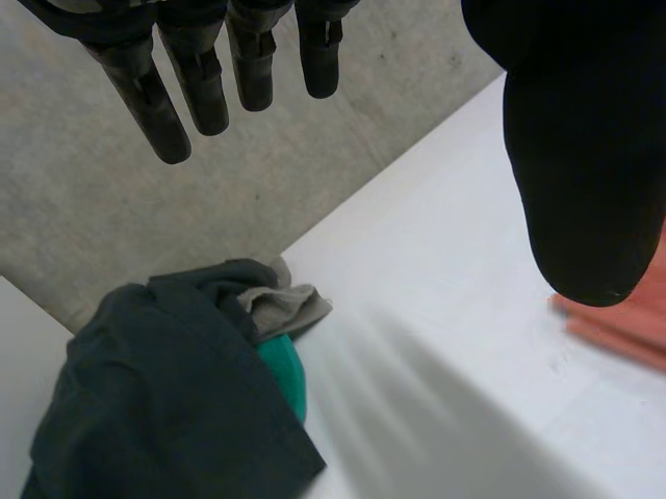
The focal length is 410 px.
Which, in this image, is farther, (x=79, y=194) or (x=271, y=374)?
(x=79, y=194)

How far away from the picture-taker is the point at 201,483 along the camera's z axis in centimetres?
27.6

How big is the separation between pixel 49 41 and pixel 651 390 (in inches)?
28.74

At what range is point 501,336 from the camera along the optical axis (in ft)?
0.881

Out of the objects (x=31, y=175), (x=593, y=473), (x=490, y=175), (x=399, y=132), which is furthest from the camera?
(x=399, y=132)

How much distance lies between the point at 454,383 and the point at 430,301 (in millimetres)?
90

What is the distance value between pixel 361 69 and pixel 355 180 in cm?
18.3

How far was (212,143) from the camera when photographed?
2.086ft

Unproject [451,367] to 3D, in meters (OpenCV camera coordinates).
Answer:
(0.079, 0.077, 0.274)

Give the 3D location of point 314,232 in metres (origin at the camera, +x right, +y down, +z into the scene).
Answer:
(-0.032, -0.035, 0.687)

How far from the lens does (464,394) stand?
0.251 m

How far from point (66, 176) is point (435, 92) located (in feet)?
2.002

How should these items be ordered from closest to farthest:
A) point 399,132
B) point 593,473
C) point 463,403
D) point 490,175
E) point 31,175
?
point 593,473, point 463,403, point 490,175, point 31,175, point 399,132

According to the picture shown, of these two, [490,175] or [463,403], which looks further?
[490,175]

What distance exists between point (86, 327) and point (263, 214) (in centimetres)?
33.9

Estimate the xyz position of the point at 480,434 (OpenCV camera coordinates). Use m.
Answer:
(0.081, 0.100, 0.225)

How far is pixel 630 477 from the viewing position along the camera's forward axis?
169mm

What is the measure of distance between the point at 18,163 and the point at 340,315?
513 millimetres

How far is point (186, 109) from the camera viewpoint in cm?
60.8

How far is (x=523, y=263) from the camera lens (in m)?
0.309

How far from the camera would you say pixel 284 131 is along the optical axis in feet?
2.176

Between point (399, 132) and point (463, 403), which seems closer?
point (463, 403)

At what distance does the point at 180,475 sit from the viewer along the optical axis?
0.281 meters
